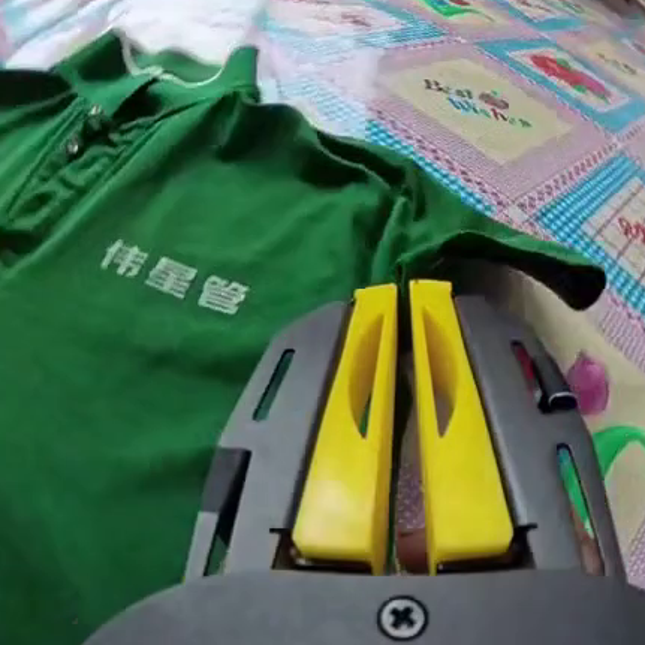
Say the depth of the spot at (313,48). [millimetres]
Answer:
424 millimetres
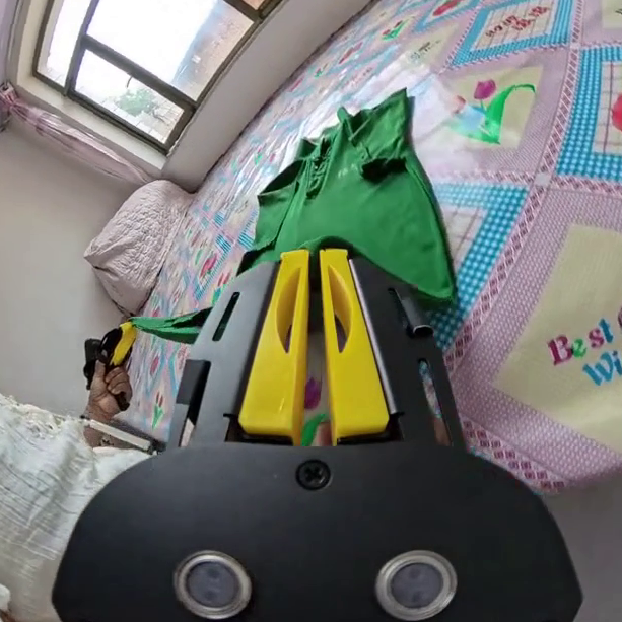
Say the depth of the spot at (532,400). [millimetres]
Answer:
200 millimetres
